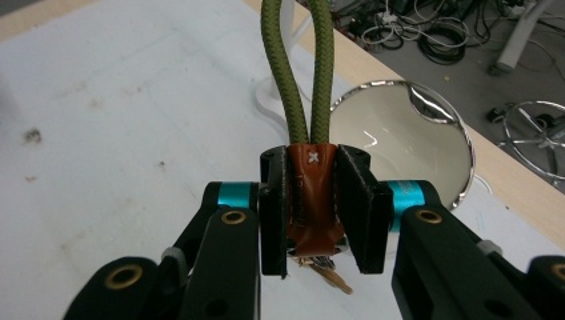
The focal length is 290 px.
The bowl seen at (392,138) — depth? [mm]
about 291 millimeters
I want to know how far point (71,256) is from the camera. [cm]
about 27.4 centimeters
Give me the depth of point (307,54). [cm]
about 40.6 centimeters
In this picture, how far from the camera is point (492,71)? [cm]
about 126.0 centimeters
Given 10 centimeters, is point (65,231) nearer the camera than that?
no
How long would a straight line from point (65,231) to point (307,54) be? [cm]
about 35.3 centimeters
